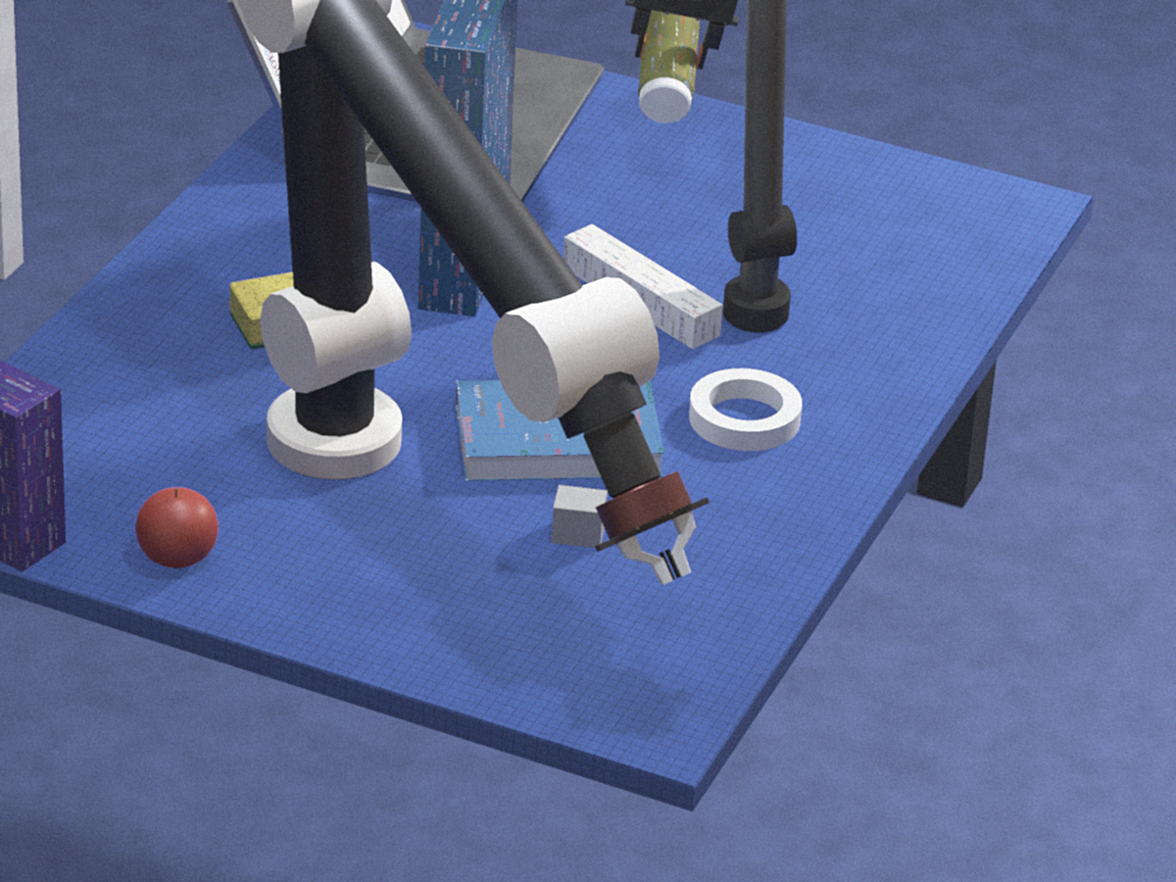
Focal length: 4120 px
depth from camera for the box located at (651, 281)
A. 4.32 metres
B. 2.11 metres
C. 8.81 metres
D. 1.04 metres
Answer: A
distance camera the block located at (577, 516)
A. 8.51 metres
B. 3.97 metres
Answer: B
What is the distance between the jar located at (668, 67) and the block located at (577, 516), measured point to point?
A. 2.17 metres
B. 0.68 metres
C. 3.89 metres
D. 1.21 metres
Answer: B
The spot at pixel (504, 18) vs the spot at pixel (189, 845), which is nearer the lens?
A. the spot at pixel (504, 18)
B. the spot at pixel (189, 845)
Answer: A
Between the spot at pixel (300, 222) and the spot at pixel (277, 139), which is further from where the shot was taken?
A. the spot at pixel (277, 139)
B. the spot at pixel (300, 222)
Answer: A
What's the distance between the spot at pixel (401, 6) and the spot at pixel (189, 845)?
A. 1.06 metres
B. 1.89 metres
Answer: A
